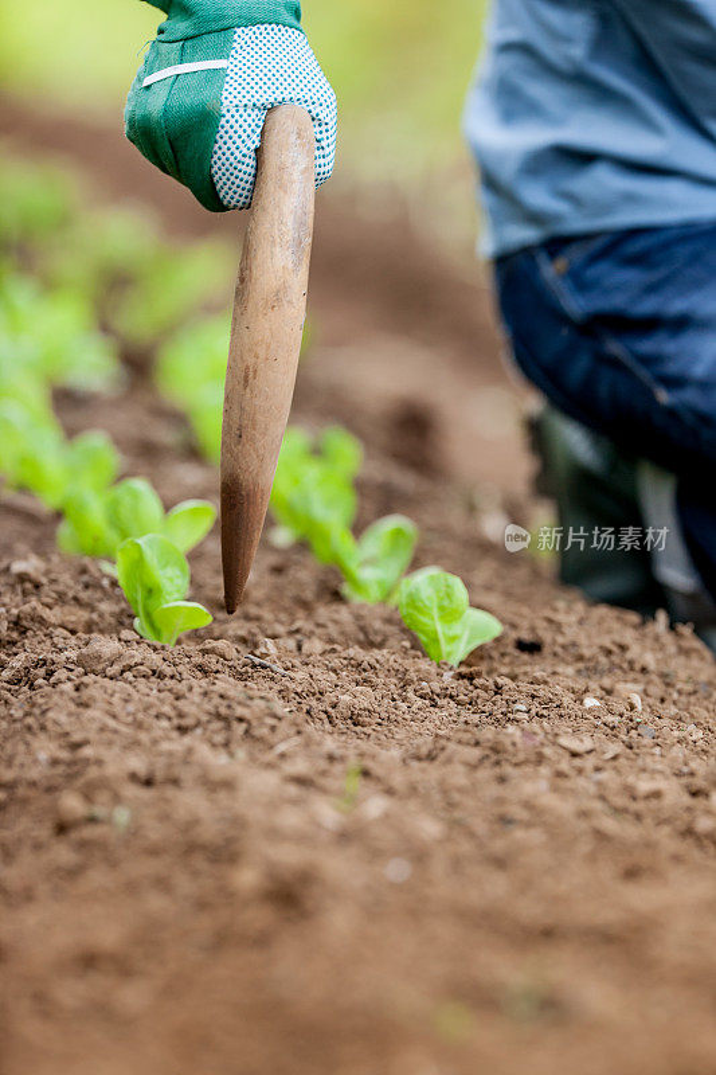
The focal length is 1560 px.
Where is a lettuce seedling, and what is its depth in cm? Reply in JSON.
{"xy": [129, 519], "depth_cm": 97.2}
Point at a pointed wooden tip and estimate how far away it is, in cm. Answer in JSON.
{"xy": [241, 535], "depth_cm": 82.6}
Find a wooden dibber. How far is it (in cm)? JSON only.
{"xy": [266, 339], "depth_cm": 79.5}
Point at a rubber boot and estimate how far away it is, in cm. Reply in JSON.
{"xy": [594, 508], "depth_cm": 128.7}
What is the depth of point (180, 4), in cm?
81.0
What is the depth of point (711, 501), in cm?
110.1
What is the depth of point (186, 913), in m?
0.65
